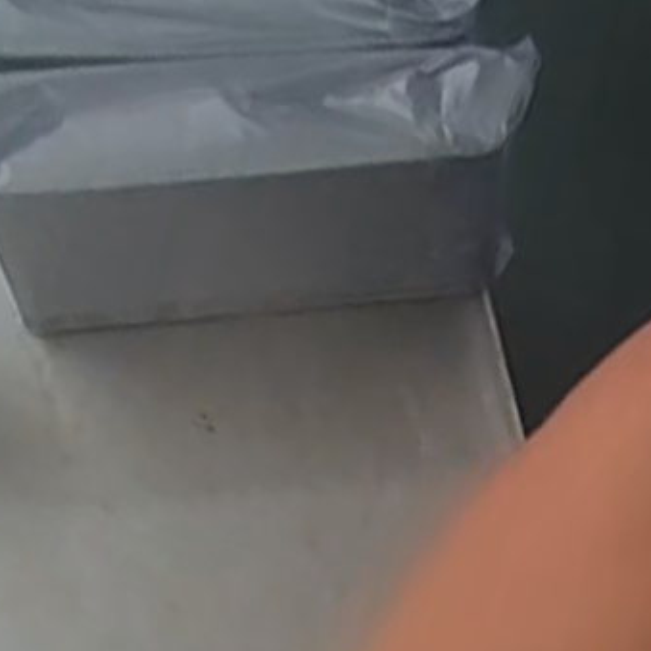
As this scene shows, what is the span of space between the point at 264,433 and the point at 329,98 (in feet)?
0.651

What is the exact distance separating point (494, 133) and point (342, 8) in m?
0.129

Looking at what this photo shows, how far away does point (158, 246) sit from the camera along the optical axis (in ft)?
2.518

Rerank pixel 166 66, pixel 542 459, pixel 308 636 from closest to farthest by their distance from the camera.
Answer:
1. pixel 542 459
2. pixel 308 636
3. pixel 166 66

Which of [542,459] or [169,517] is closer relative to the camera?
[542,459]

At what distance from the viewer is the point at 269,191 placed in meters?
0.736

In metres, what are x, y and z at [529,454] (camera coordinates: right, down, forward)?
(0.074, 0.046, 0.463)

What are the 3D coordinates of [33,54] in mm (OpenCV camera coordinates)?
(-167, -155, 776)

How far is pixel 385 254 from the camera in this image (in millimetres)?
786

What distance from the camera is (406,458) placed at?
2.498 ft

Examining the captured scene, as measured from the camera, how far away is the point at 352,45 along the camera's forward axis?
2.551 feet

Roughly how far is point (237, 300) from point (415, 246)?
116 millimetres

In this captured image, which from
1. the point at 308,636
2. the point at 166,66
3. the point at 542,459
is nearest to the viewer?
the point at 542,459

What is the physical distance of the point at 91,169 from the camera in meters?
0.735

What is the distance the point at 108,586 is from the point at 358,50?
341 millimetres

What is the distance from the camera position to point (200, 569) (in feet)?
2.379

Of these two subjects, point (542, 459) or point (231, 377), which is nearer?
point (542, 459)

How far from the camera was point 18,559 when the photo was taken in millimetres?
734

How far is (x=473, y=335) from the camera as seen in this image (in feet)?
2.641

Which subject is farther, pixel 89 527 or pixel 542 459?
pixel 89 527

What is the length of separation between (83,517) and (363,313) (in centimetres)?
21.1

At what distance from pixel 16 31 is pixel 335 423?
0.970 feet

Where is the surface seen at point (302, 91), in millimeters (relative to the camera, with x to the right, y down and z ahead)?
(-13, -133, 755)
